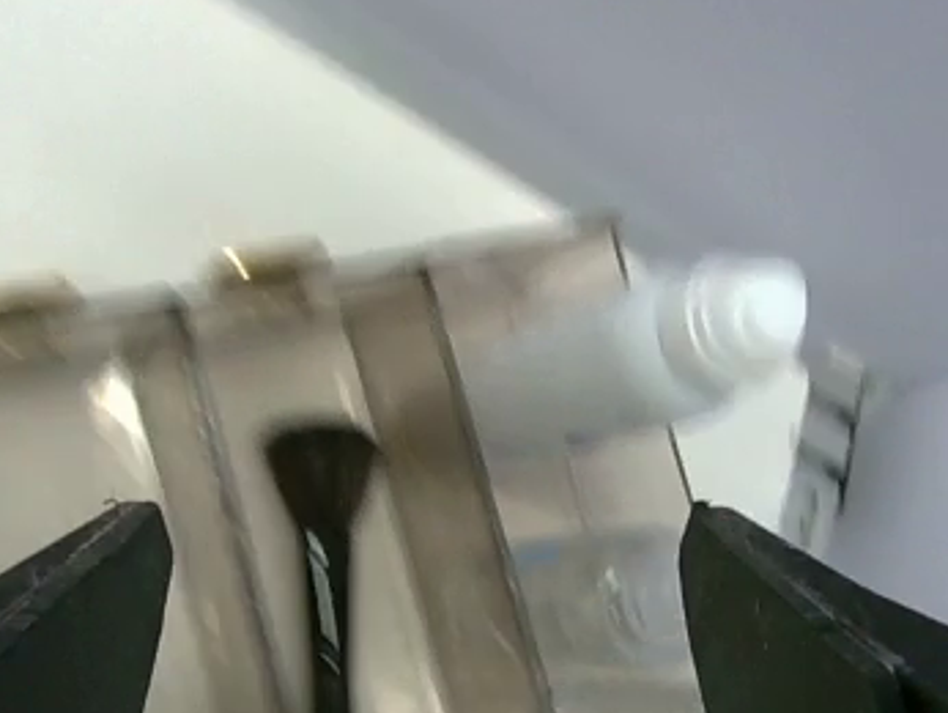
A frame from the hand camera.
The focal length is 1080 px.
Prompt: To bring the white-capped bottle located at (661, 352) within the gripper's grasp, should the gripper travel toward the camera image's right side? Answer in JSON.
Response: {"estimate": "yes"}

Prompt: For a grab at the centre of this view, which way would the grab be too far relative to the white-capped bottle located at (661, 352), left or right? Answer in JSON.
Response: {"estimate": "left"}

